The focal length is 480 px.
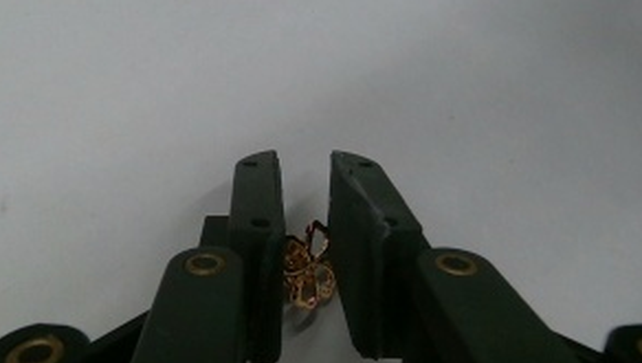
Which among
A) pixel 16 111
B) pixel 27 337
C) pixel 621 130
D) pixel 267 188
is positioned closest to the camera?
pixel 27 337

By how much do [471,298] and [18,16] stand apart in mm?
136

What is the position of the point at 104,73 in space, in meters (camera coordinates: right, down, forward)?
(-0.057, -0.028, 0.121)

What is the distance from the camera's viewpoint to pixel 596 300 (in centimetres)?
11.0

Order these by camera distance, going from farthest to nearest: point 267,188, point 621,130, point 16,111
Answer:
point 621,130 → point 16,111 → point 267,188

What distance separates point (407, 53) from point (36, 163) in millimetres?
102

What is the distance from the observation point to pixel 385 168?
0.119m

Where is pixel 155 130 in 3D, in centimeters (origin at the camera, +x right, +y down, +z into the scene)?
(-4.1, -1.3, 11.5)

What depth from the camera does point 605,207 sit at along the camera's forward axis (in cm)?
12.3

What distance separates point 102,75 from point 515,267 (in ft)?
0.366

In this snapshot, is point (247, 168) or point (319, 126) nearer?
point (247, 168)

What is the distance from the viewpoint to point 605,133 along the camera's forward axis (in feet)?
0.442

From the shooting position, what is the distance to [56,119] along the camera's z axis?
0.112m

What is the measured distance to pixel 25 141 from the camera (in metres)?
0.108

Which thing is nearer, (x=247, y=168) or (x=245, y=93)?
(x=247, y=168)

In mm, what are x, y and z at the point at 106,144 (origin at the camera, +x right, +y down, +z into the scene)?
(-52, -9, 111)

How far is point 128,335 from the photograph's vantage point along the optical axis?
0.214ft

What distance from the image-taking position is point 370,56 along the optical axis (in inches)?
5.37

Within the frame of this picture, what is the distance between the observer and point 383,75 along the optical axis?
13.4cm

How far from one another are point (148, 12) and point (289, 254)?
8.6cm

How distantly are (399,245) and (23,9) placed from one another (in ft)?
0.406

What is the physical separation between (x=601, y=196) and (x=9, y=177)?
0.142m

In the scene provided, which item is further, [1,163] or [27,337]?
[1,163]
